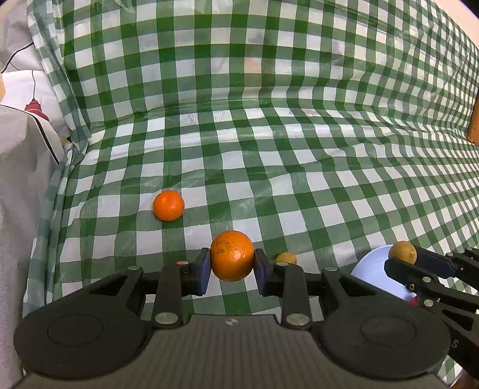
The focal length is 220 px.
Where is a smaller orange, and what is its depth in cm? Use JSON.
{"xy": [168, 206], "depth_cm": 26.1}
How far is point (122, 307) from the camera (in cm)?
6.0
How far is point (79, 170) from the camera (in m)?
0.312
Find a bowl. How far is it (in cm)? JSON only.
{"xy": [374, 269], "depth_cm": 24.5}
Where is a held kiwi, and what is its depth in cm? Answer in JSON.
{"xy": [402, 252], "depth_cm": 14.7}
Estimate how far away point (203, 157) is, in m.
0.341
